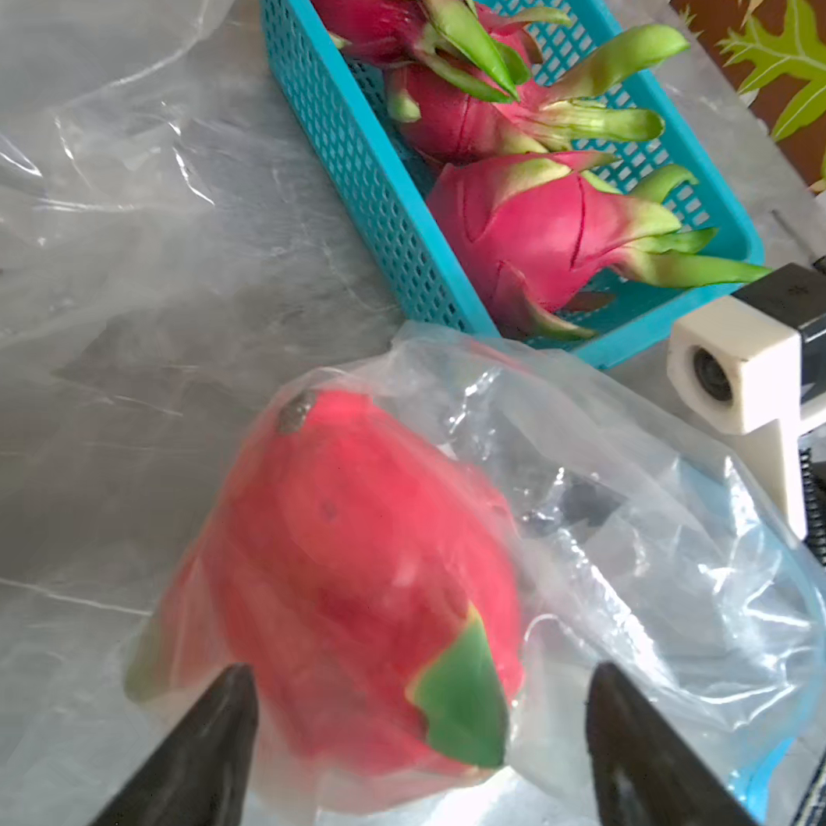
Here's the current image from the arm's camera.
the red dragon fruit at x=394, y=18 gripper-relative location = left: 1.5 cm, up: 13.6 cm, forward: 30.1 cm
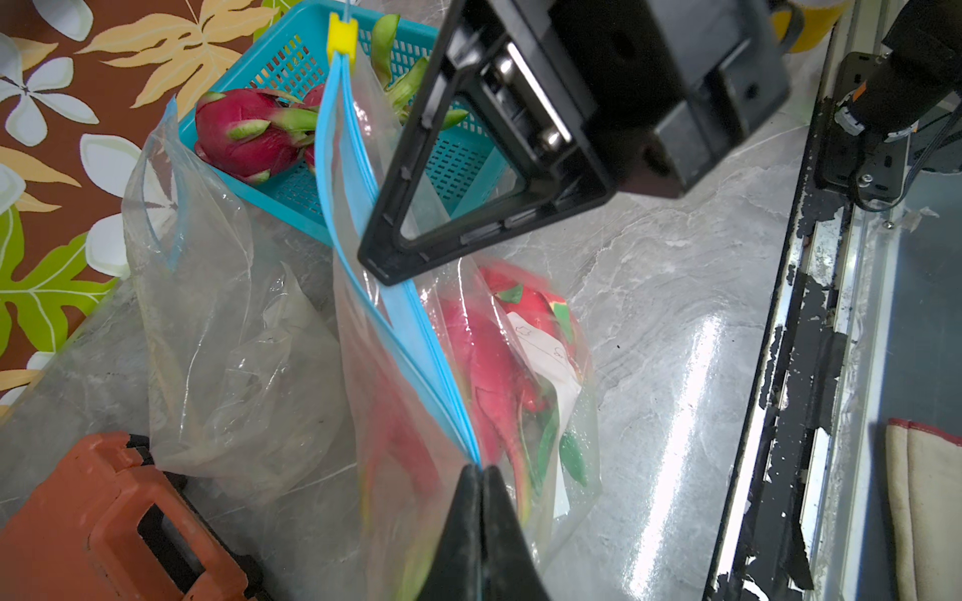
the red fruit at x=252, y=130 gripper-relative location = left: 21.8 cm, up: 7.6 cm, forward: 29.4 cm
